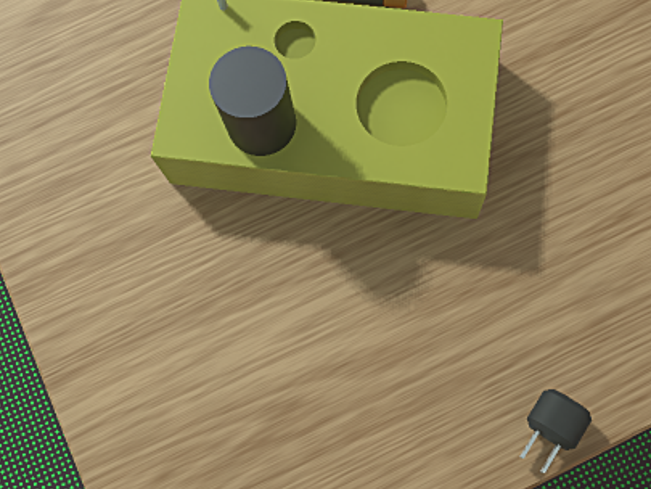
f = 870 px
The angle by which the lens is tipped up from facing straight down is 15 degrees.
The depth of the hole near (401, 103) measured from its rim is 1.0 centimetres.
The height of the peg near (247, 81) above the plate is 5.1 centimetres.
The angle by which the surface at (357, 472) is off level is 0 degrees.
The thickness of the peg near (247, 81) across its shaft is 3.7 centimetres.
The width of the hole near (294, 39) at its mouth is 2.3 centimetres.
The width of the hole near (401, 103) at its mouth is 4.9 centimetres.
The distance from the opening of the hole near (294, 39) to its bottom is 0.9 centimetres.
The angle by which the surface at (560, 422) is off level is 1 degree.
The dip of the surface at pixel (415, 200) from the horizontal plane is 90 degrees.
